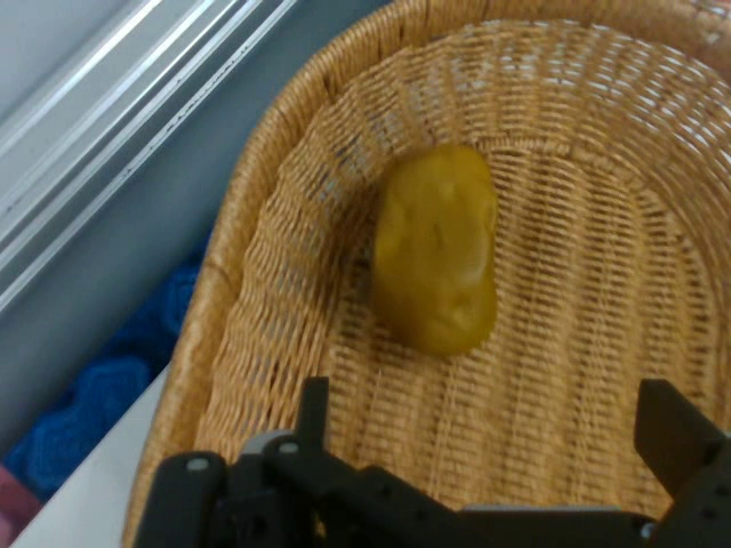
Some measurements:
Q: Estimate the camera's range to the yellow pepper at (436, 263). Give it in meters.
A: ~0.277 m
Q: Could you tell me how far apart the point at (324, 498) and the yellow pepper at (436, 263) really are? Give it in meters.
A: ~0.170 m
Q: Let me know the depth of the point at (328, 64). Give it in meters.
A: ~0.288 m
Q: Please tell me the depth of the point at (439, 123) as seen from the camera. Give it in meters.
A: ~0.341 m
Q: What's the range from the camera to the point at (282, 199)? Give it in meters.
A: ~0.301 m
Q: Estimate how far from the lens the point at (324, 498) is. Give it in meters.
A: ~0.116 m
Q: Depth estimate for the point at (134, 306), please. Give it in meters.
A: ~0.618 m
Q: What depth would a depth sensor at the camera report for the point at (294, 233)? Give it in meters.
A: ~0.314 m
